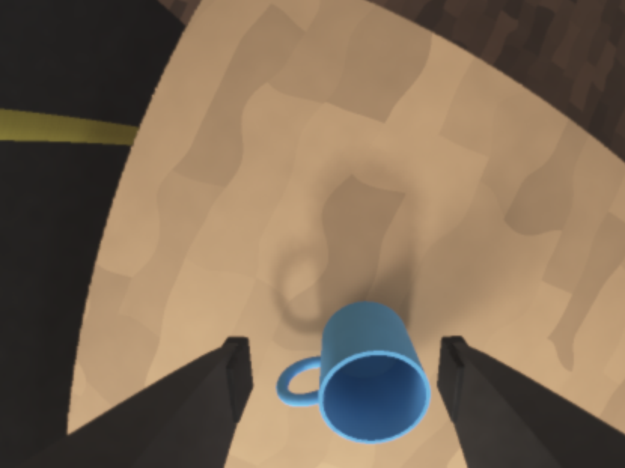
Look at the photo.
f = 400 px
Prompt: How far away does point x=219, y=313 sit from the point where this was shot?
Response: The camera sees point x=219, y=313 at a depth of 0.354 m.

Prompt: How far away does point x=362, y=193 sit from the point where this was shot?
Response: The camera sees point x=362, y=193 at a depth of 0.330 m.

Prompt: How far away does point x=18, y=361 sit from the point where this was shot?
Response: The camera sees point x=18, y=361 at a depth of 0.645 m.

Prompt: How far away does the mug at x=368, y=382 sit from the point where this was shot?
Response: The camera sees the mug at x=368, y=382 at a depth of 0.343 m.

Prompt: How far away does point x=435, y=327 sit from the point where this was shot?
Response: The camera sees point x=435, y=327 at a depth of 0.346 m.

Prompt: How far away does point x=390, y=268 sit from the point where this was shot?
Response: The camera sees point x=390, y=268 at a depth of 0.339 m.

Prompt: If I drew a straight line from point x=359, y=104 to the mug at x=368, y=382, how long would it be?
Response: Going straight from point x=359, y=104 to the mug at x=368, y=382 covers 0.243 m.

